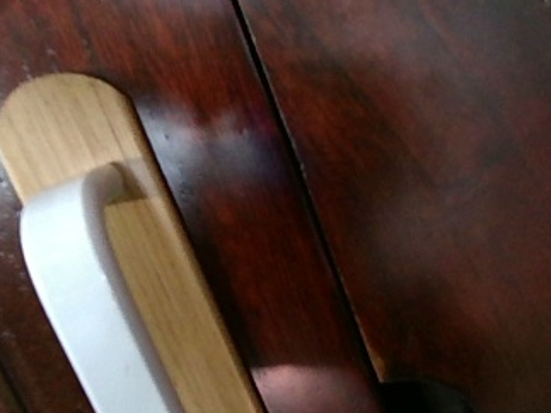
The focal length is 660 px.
point column 152, row 128 z-depth (centimetres) ... 14.3
estimated depth of point column 427, row 111 (centimetres) ... 13.9
point column 529, row 91 / point column 152, row 128 distance (centimetres) ... 7.9
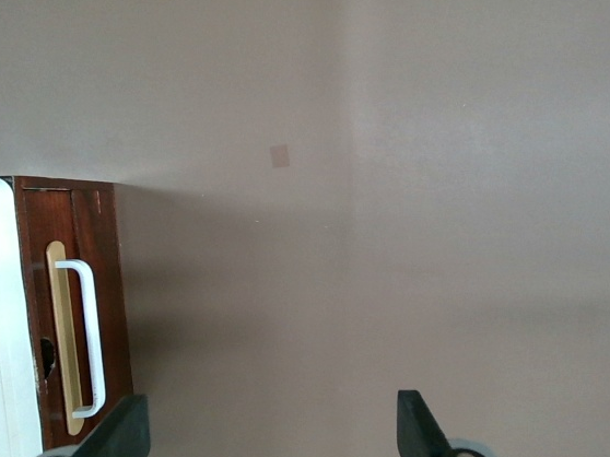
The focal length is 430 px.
point column 156, row 366 z-depth (centimetres) ... 60.2
estimated depth of point column 349, row 10 (centimetres) ... 56.1
point column 156, row 366 / point column 207, row 38 distance (centimetres) ... 45.8
